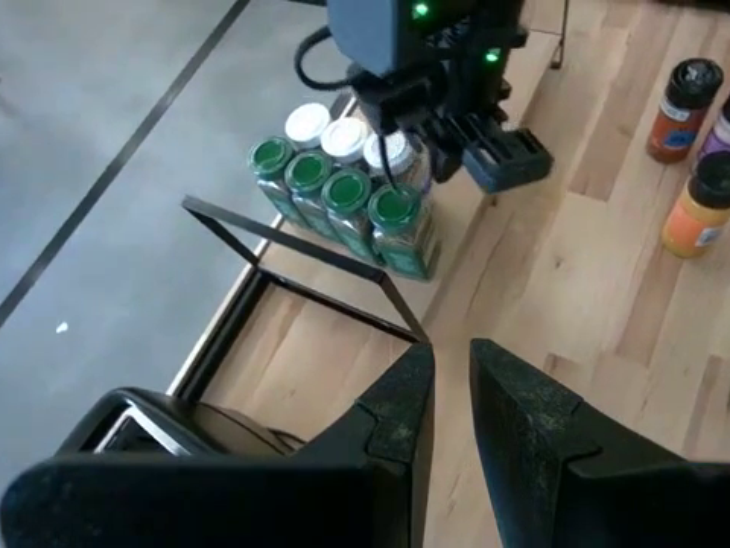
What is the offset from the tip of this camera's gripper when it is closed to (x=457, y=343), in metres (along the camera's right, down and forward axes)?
(0.076, 0.050, 0.386)

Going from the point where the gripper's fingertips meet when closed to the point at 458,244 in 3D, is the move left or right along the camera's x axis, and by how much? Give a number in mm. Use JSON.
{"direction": "right", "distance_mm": 76}

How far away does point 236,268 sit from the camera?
5.262 feet

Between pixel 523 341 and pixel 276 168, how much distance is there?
28.9cm

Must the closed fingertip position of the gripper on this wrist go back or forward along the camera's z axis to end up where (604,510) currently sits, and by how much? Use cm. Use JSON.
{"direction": "back", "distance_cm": 6.2}

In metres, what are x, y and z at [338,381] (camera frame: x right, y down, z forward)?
(-0.027, 0.111, 0.513)

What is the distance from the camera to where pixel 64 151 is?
2.088 m

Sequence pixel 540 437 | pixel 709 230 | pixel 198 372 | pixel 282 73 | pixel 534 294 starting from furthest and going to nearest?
pixel 282 73 > pixel 198 372 > pixel 534 294 > pixel 709 230 > pixel 540 437

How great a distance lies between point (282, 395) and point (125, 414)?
16.8 centimetres

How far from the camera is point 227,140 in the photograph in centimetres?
185.5

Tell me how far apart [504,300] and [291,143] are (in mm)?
262

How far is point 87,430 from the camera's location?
382mm

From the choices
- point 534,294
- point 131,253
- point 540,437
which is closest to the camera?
point 540,437

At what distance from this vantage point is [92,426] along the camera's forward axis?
38.3cm

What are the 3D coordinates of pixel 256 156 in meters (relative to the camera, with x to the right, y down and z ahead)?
(-0.101, -0.111, 0.471)

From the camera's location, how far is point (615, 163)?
52.9cm

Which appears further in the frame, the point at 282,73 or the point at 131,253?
the point at 282,73

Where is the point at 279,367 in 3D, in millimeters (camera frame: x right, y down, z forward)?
(-92, 101, 538)

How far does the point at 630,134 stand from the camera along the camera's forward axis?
1.769ft

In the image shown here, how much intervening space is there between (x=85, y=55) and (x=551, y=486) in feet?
9.256

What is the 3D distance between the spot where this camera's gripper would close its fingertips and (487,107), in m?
0.280

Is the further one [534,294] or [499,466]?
[534,294]

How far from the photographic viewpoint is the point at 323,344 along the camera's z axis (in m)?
0.535

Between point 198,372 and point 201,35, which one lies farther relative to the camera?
point 201,35

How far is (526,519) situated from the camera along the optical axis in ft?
0.224

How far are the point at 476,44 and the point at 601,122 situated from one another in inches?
13.10

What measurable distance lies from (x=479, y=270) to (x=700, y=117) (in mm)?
258
